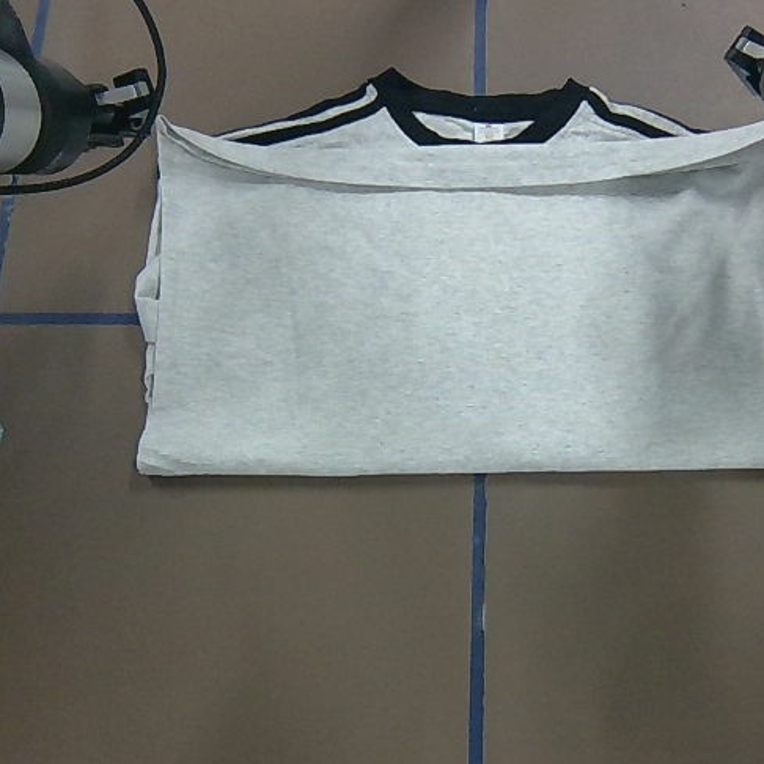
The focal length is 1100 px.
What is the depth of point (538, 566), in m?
0.83
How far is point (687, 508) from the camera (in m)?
0.84
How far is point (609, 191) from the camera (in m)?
0.94
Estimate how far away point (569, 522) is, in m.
0.84
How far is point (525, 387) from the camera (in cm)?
87.0
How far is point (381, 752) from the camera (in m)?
0.78
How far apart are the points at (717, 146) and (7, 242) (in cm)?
60.1
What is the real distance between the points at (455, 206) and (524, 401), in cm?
19.1
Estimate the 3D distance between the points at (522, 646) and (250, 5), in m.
0.64
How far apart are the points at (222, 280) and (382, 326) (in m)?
0.14
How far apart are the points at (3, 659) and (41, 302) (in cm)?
29.1
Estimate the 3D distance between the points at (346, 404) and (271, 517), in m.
0.11
